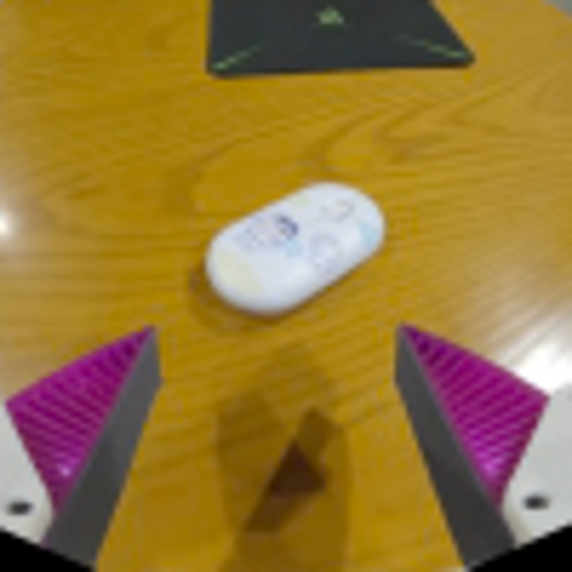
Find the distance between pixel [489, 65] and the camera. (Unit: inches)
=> 16.0 inches
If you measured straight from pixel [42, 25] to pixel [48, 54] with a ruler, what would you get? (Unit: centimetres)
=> 7.4 centimetres
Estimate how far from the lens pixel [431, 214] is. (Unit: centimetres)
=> 31.0 centimetres
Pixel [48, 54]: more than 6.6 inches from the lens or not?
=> yep
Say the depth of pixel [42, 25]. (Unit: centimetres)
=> 44.7 centimetres
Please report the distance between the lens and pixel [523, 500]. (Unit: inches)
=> 3.1 inches
